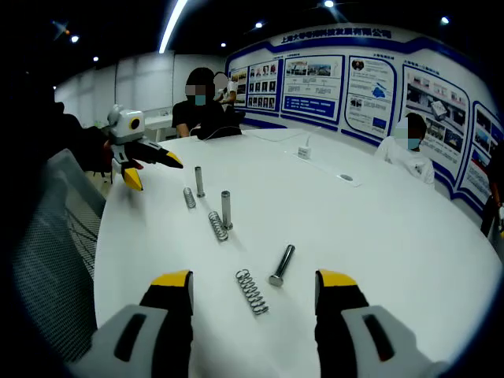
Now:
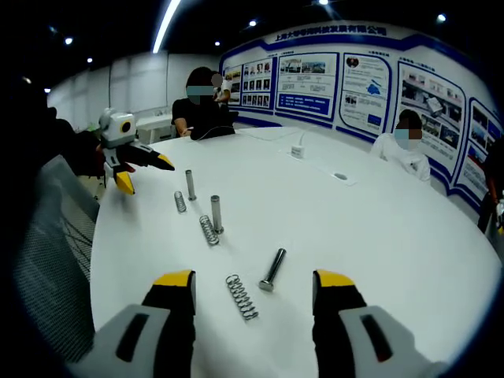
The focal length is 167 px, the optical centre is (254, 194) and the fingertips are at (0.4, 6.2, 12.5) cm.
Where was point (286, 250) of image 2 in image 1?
[295, 246]
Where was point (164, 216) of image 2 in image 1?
[171, 212]
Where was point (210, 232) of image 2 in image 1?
[219, 228]
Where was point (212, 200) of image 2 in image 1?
[222, 195]
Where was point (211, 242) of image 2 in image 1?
[220, 238]
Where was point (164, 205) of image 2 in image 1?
[171, 202]
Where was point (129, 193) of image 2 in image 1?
[137, 189]
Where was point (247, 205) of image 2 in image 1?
[255, 203]
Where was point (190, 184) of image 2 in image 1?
[200, 181]
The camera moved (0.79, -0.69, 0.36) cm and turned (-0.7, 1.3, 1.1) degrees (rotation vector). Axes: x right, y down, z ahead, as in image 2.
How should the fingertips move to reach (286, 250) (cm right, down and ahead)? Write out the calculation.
In image 1: (295, 246)
Lens distortion: small
Corrected for the turn = (295, 246) rotated by (0.7, -1.3, -1.1) degrees = (292, 243)
Parallax in y = 243 - 250 = -7 px, too small to triangulate
Estimated depth ≈ 21.1 cm
Right of the camera ≈ 4.2 cm
Down from the camera ≈ 7.4 cm
Offset = (right, down, depth) - fingertips = (4.2, 7.4, 21.1) - (0.4, 6.2, 12.5) = (3.8, 1.2, 8.6) cm
Between the fingers? no
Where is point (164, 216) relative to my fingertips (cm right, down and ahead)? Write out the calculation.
In image 1: (171, 212)
Lens distortion: too large to triangulate
Estimated depth ≈ 25.1 cm
Right of the camera ≈ -15.2 cm
Down from the camera ≈ 3.6 cm
Offset = (right, down, depth) - fingertips = (-15.2, 3.6, 25.1) - (0.4, 6.2, 12.5) = (-15.6, -2.6, 12.6) cm
Between the fingers? no
